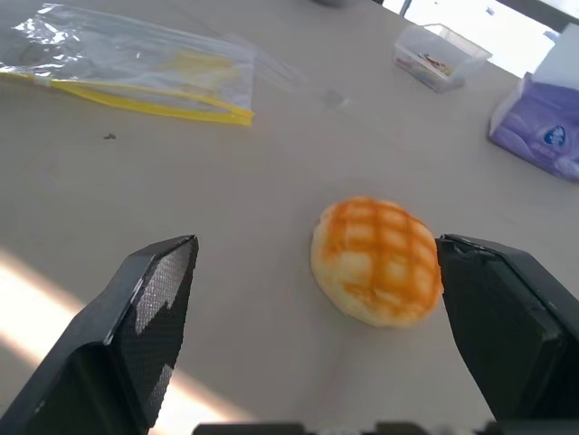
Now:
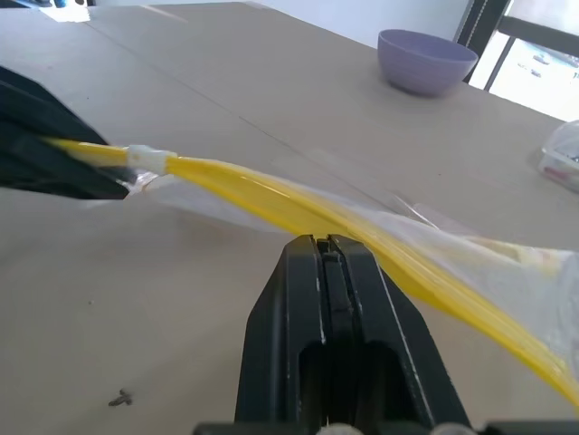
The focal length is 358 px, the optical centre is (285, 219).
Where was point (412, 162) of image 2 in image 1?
[303, 49]
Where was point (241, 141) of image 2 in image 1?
[175, 25]
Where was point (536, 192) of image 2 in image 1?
[386, 75]
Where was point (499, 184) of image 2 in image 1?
[362, 68]
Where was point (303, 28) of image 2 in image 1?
out of view
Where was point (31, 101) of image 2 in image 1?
out of view
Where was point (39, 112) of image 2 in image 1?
out of view
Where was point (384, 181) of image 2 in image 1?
[278, 58]
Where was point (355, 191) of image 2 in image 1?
[256, 62]
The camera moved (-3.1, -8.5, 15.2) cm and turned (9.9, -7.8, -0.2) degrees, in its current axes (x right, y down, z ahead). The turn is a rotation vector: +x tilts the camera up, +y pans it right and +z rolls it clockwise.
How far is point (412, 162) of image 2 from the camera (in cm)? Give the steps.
In image 1: (303, 49)
Lens distortion: small
Without the rotation = (303, 49) rotated by (-9.9, 7.8, 0.2) degrees = (350, 118)
Parallax in x = 350 - 412 = -62 px
Pixels from centre = 350 - 285 = 65 px
Depth = (focal length · move right - pixels from centre · move ahead) / parallax = (358 · (-3.1) - 65 · 15.2) / (-62) = (-1109.8 - 988) / (-62) = -2097.8 / (-62) = 33.8 cm
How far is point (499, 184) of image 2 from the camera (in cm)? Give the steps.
In image 1: (362, 68)
Lens distortion: small
Without the rotation = (362, 68) rotated by (-9.9, 7.8, 0.2) degrees = (409, 133)
Parallax in x = 409 - 499 = -90 px
Pixels from centre = 409 - 285 = 124 px
Depth = (focal length · move right - pixels from centre · move ahead) / parallax = (358 · (-3.1) - 124 · 15.2) / (-90) = (-1109.8 - 1884.8) / (-90) = -2994.6 / (-90) = 33.3 cm
